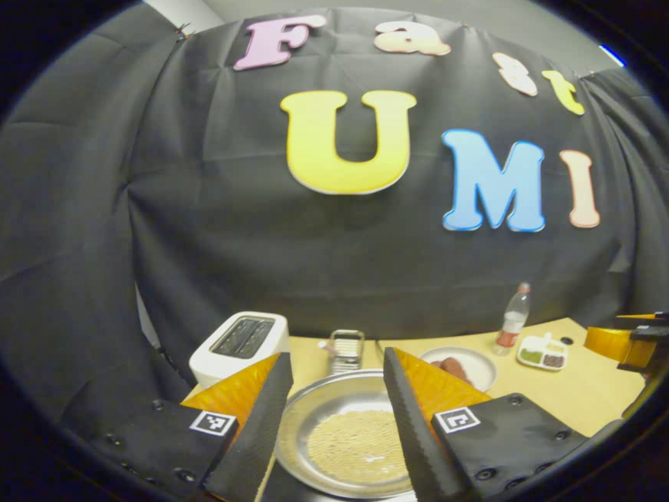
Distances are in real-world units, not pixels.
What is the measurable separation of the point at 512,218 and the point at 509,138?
0.286m

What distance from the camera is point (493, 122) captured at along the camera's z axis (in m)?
0.526

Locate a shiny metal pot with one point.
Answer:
[343, 428]

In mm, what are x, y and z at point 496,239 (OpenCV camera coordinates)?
(449, -33, 573)

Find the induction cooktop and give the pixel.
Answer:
(293, 499)

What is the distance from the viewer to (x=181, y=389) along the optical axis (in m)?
0.568

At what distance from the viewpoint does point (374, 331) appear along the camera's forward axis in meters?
0.655

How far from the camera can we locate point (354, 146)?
56.0 centimetres

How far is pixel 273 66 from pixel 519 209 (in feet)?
2.859

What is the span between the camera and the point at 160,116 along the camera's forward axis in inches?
19.59

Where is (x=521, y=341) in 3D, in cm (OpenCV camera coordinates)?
(57.5, 32.1, 54.2)

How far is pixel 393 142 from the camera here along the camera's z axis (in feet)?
1.791

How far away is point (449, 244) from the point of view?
0.586 meters

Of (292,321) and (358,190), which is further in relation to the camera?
(292,321)

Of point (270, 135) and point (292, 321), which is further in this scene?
point (292, 321)

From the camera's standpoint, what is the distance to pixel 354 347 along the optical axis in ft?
1.724

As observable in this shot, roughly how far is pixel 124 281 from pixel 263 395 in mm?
660

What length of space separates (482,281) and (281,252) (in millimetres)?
556
